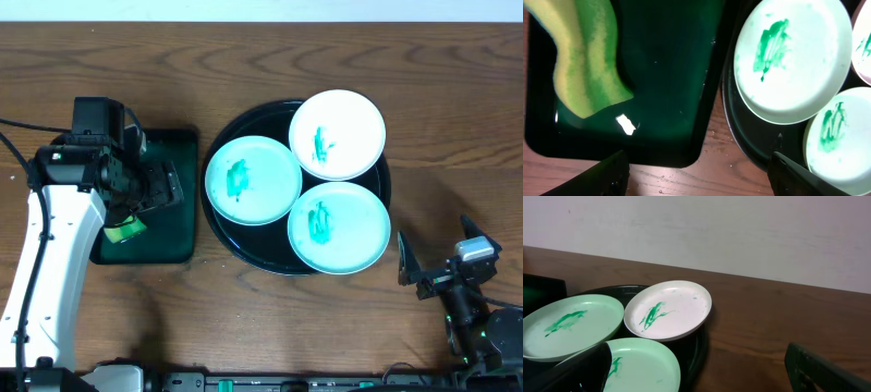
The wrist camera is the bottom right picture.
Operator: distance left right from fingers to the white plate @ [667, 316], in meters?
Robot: Roughly 0.059 m to the left.
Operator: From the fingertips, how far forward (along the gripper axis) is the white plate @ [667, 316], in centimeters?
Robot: 24.5 cm in the pointing direction.
